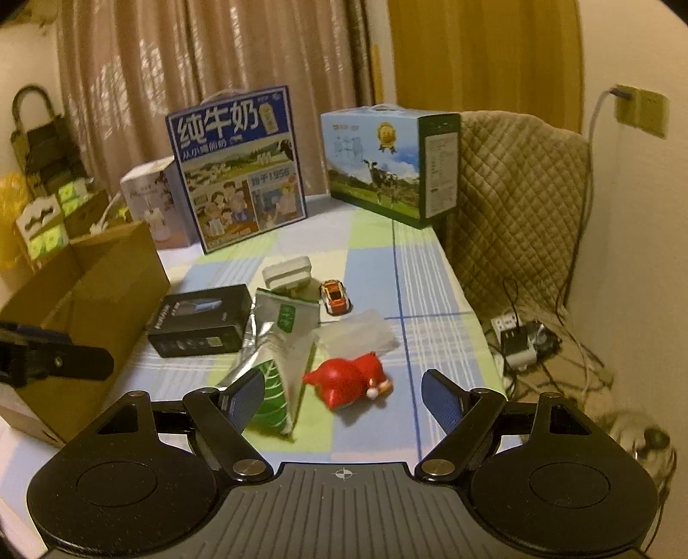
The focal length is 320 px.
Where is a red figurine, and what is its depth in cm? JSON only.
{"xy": [340, 381], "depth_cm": 27.4}
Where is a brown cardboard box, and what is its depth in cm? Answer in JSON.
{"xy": [101, 288], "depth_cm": 32.8}
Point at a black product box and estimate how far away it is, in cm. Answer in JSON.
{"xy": [197, 323], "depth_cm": 35.1}
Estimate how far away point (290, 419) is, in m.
0.279
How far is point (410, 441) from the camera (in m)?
0.255
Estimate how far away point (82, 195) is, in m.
1.146
